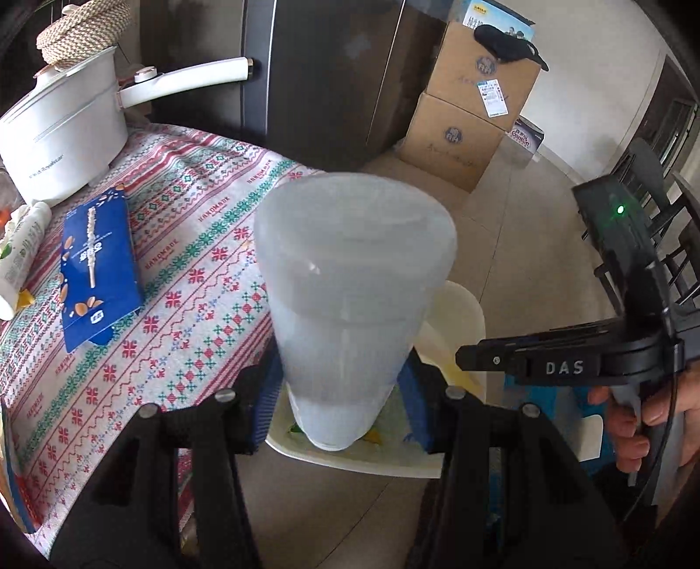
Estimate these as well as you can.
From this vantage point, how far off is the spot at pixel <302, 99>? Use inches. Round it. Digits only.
16

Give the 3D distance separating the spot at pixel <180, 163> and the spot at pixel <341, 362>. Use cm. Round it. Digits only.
32

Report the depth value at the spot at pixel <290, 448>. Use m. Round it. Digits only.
0.18

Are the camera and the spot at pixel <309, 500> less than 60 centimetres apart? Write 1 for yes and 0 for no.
1

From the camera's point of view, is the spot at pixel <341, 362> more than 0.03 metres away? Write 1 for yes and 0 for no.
1

